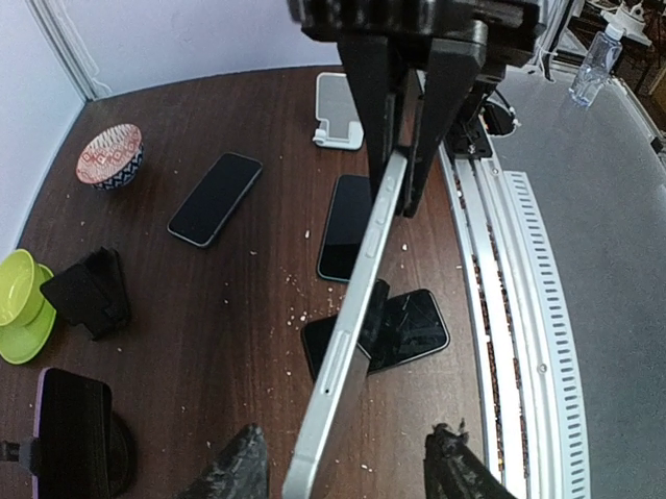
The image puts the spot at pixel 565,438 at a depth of 28.8cm.
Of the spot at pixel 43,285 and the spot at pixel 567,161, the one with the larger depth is the spot at pixel 567,161.
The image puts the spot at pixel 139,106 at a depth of 57.3cm.
